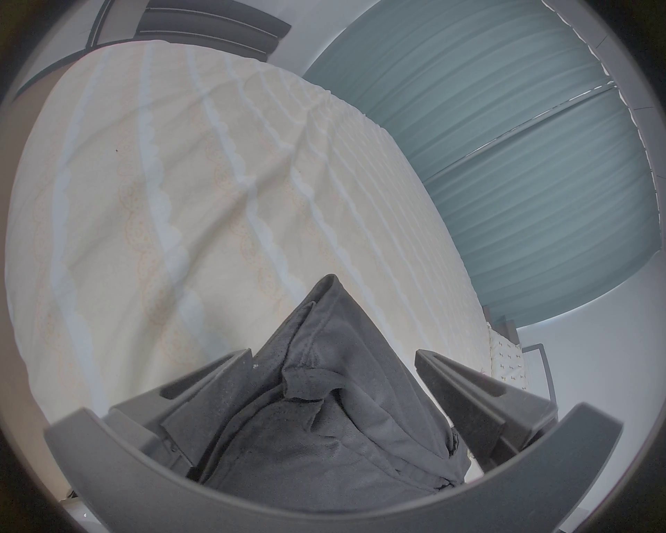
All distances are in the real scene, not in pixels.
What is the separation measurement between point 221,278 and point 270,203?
0.290ft

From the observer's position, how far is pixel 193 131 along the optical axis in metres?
0.119

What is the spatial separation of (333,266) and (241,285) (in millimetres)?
97

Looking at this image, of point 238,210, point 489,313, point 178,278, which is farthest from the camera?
point 489,313

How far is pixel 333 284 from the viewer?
0.561 ft

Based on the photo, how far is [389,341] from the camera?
213mm

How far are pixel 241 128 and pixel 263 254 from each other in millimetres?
162

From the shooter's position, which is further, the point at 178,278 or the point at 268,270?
the point at 268,270

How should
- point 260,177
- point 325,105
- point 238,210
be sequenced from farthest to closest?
point 325,105 > point 260,177 > point 238,210

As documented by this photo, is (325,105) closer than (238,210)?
No

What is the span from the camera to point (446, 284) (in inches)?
19.49

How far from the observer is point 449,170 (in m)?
1.150

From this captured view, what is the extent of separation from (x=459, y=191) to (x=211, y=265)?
5.392ft

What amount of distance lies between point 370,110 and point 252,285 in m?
1.891

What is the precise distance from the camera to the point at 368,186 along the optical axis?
13.37 inches

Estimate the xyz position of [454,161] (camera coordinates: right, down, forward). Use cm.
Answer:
(94.4, -81.4, 110.0)

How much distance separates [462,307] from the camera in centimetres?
58.3

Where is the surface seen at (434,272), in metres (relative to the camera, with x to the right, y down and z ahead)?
(0.273, 0.017, 0.442)

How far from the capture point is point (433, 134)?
3.638 feet

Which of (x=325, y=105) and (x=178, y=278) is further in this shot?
(x=325, y=105)

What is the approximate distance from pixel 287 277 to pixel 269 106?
11.53 inches

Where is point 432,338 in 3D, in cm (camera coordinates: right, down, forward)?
(19.3, 13.8, 30.5)

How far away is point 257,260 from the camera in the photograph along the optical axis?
0.135m
